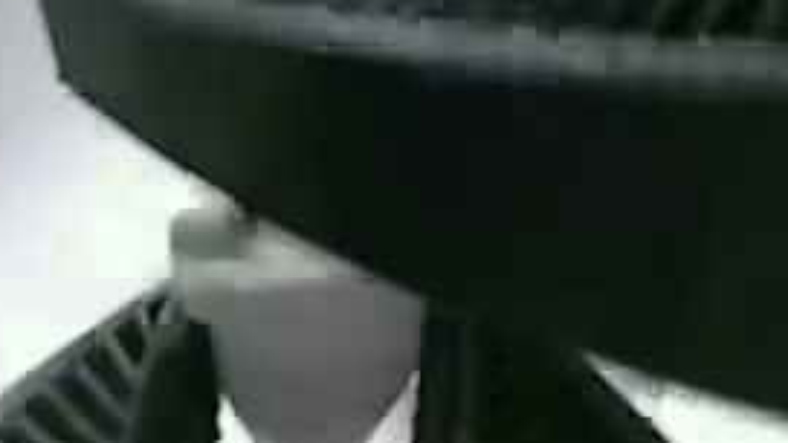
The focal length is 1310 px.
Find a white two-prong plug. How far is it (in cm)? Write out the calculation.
Pixel: (294, 363)
Edges: (236, 408), (418, 351)
Size in pixels = √((418 − 236)² + (408 − 351)²) = 191 px
True size ≈ 1.8 cm
Depth = focal length × true size ÷ size in pixels = 1310 × 1.8 ÷ 191 = 12.3 cm
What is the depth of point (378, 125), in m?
0.070
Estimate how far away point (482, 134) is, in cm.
6.7
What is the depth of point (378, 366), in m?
0.119
